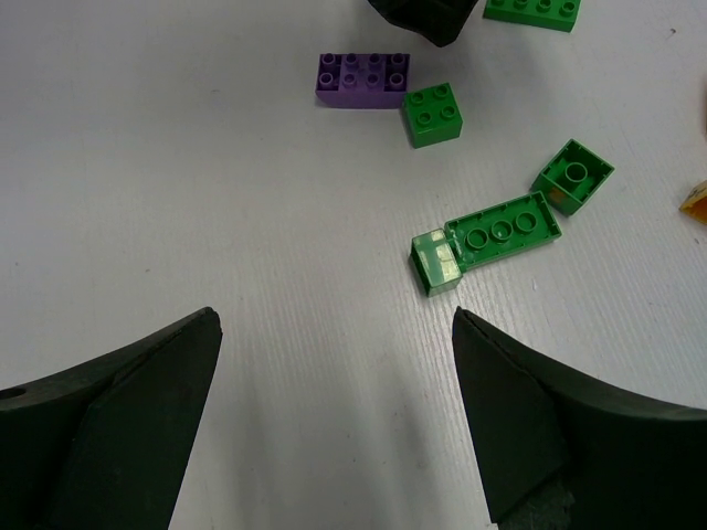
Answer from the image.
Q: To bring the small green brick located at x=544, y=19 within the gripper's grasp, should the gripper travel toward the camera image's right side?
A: yes
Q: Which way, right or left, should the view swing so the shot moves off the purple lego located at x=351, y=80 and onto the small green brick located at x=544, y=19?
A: right
